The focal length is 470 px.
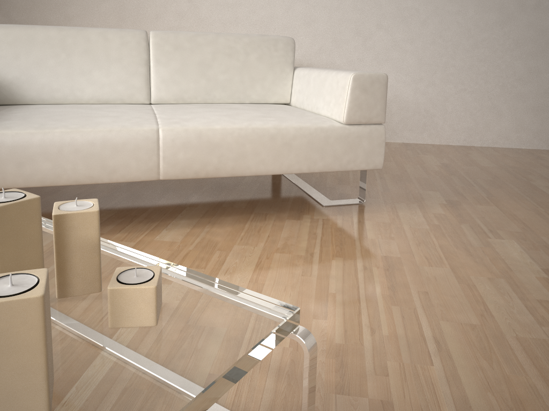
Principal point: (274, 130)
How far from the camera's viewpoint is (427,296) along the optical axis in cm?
127

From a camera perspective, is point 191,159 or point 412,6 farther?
point 412,6

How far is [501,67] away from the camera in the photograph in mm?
3437

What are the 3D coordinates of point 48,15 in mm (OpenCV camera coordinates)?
(-1853, -942, 3850)

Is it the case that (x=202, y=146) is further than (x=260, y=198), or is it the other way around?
(x=260, y=198)

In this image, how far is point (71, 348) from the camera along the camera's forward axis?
0.61 metres

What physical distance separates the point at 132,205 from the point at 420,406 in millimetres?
1407

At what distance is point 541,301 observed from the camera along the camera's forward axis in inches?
49.4

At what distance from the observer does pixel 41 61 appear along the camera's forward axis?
80.1 inches

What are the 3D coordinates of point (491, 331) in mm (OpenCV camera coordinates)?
(512, 476, 1109)

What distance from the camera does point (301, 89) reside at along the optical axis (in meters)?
2.25

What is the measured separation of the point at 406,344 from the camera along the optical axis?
3.44ft

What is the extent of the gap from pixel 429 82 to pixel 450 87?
0.16m

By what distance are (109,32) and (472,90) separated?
8.53ft

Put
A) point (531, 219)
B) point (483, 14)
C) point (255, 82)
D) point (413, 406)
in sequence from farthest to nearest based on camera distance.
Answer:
point (483, 14) > point (255, 82) > point (531, 219) > point (413, 406)

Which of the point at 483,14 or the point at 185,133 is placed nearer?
the point at 185,133

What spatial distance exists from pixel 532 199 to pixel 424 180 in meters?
0.51

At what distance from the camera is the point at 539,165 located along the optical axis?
115 inches

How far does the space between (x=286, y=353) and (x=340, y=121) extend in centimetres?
101

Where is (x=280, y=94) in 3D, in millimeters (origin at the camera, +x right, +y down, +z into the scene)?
(28, -181, 2354)

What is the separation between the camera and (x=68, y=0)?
381 centimetres

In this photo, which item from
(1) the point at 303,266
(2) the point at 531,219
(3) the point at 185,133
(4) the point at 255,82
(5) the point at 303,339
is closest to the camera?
(5) the point at 303,339

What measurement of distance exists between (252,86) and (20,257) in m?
1.74
